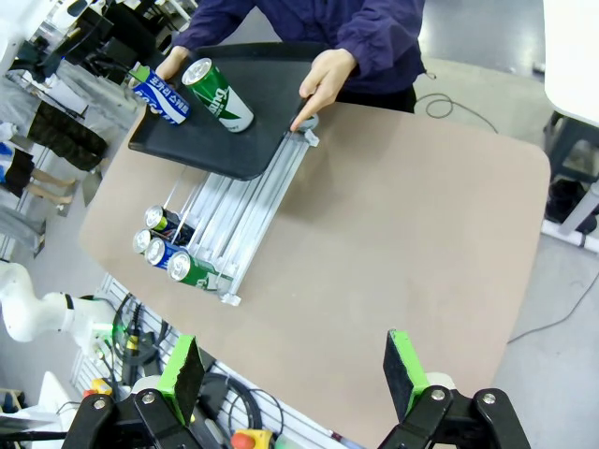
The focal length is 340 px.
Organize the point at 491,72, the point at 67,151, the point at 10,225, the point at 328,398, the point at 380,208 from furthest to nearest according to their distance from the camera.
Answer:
1. the point at 10,225
2. the point at 67,151
3. the point at 491,72
4. the point at 380,208
5. the point at 328,398

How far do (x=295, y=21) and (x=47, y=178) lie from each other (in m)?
3.089

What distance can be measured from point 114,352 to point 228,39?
8.589ft

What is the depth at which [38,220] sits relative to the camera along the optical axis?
121.21 inches

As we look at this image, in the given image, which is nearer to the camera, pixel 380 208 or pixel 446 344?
pixel 446 344

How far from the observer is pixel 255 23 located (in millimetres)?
2475

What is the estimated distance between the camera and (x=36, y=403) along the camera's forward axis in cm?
216.9

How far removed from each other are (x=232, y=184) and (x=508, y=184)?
0.561m

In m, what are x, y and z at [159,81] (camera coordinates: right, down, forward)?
(-0.249, -0.270, 0.526)

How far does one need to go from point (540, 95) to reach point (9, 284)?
7.714 ft

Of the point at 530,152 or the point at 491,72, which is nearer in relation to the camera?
the point at 530,152

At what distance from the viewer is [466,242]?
515 millimetres

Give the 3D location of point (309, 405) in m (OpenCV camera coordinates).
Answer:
(0.015, 0.291, 0.529)

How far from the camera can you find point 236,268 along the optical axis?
2.168 ft

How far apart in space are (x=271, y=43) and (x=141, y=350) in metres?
0.860

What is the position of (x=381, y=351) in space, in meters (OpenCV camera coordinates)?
(0.130, 0.188, 0.516)

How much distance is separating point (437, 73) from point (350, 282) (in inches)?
63.76

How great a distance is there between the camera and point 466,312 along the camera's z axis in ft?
1.579

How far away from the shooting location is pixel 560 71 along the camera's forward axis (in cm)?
52.7

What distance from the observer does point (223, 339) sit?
0.635 m

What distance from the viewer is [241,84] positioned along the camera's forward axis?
592 mm

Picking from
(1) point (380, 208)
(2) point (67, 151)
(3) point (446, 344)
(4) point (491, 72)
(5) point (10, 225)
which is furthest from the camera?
(5) point (10, 225)
